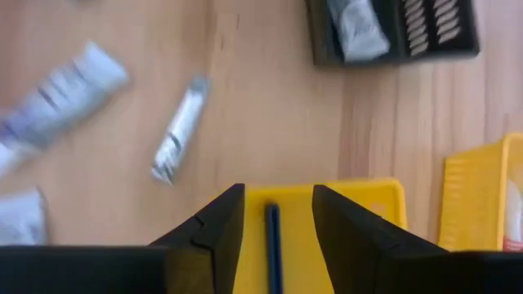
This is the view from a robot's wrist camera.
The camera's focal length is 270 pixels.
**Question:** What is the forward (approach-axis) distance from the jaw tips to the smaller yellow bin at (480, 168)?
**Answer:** around 0.083 m

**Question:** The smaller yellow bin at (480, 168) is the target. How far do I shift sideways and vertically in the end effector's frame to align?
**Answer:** right by 0.153 m and down by 0.027 m

